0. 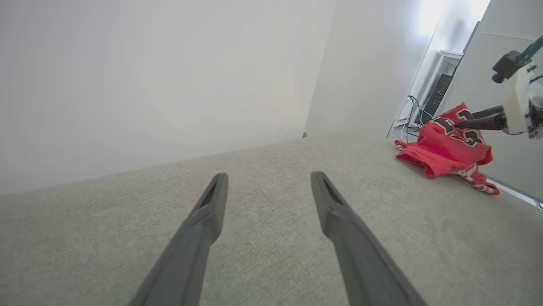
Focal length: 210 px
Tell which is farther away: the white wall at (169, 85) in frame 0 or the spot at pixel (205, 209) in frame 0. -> the white wall at (169, 85) in frame 0
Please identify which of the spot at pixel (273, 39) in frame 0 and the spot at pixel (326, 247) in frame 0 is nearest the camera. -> the spot at pixel (326, 247) in frame 0
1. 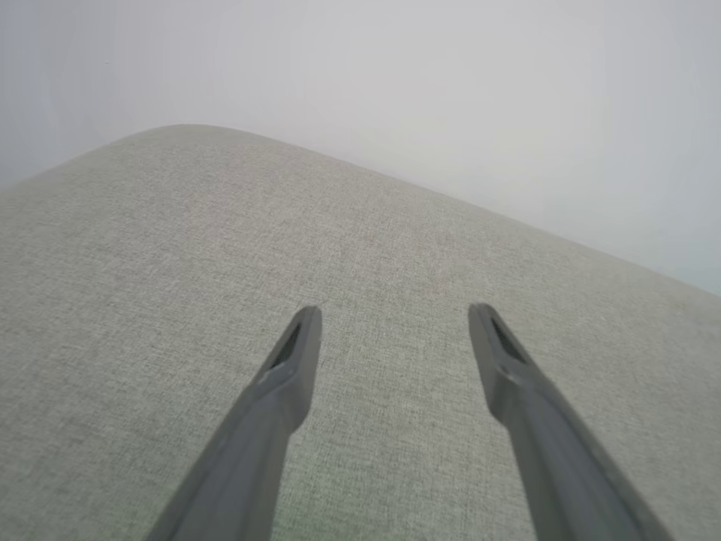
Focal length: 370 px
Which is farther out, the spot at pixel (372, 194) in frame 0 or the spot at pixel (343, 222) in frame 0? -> the spot at pixel (372, 194) in frame 0
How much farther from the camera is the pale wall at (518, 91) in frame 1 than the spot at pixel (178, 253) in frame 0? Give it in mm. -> 405 mm
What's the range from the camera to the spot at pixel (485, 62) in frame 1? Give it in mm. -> 458 mm
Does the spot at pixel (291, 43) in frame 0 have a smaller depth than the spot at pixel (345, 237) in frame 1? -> no
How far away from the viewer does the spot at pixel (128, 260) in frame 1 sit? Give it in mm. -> 226 mm
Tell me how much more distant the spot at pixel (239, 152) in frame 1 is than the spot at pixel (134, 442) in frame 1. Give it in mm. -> 226 mm
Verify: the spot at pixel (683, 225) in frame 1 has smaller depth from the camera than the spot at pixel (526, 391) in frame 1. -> no
